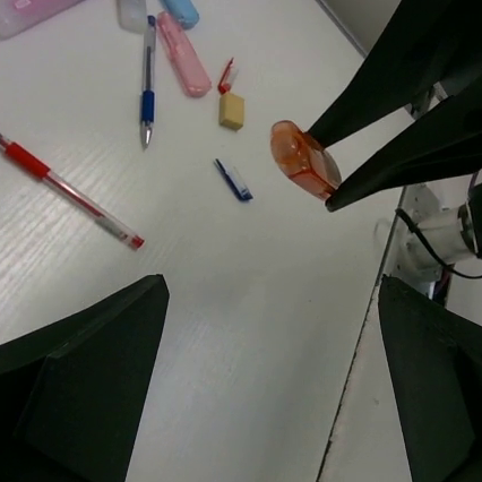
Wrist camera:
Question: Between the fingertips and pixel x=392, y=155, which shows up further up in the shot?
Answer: pixel x=392, y=155

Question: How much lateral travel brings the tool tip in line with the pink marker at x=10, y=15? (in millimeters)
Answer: left: 196

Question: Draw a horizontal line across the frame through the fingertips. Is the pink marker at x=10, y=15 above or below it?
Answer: above

